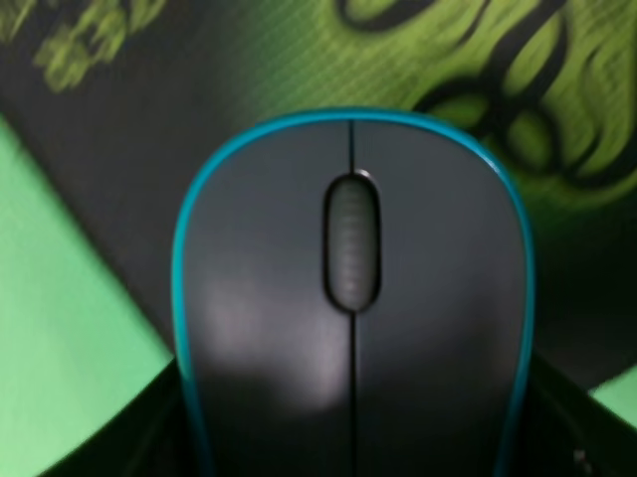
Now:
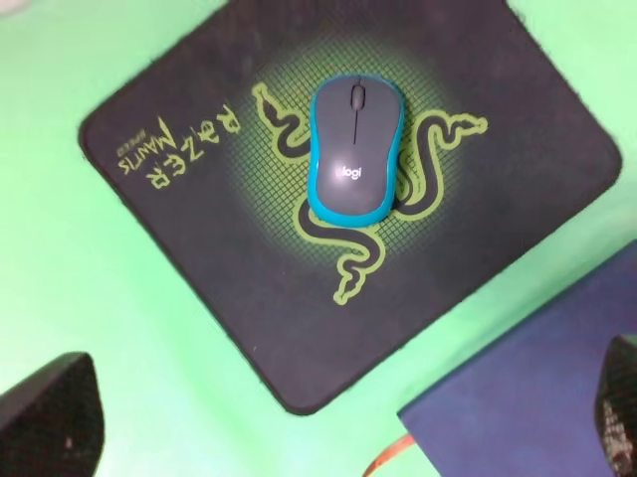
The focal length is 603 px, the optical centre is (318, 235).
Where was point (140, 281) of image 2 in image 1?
[29, 278]
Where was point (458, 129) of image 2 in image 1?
out of view
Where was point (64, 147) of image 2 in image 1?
out of view
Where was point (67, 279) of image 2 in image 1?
out of view
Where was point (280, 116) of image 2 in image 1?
out of view
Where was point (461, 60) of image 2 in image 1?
out of view
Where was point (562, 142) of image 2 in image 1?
out of view
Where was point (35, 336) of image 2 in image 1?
out of view
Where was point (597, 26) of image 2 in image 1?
out of view
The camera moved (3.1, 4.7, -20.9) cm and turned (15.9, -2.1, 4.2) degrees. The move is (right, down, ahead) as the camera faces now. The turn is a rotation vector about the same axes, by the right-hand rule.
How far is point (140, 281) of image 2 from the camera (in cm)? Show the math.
In image 1: (29, 278)
Lens distortion: small
Corrected for the turn = (29, 278) rotated by (-15.9, 2.1, -4.2) degrees = (48, 474)
Parallax in y = 474 - 281 = 193 px
Pixels from centre = 474 - 235 = 239 px
Depth = (focal length * move down - pixels from centre * move ahead) / parallax = (603 * 4.7 - 239 * (-20.9)) / 193 = (2834.1 - (-4995.1)) / 193 = 7829.2 / 193 = 40.6 cm
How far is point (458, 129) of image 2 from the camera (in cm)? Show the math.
In image 1: out of view, so can't triangulate
Estimated depth ~ 39.7 cm
